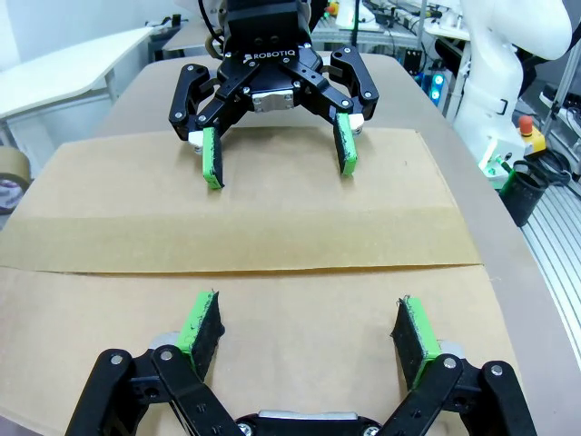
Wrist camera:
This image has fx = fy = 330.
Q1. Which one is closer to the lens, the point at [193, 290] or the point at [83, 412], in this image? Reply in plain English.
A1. The point at [83, 412], by the look of it.

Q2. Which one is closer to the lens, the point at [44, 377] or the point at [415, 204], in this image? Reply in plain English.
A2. The point at [44, 377], by the look of it.

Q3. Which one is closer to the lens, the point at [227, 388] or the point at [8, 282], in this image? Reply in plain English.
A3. The point at [227, 388], by the look of it.

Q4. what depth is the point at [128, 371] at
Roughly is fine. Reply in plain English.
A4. 9cm.

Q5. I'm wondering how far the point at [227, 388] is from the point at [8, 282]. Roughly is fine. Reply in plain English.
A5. It comes to 16cm.

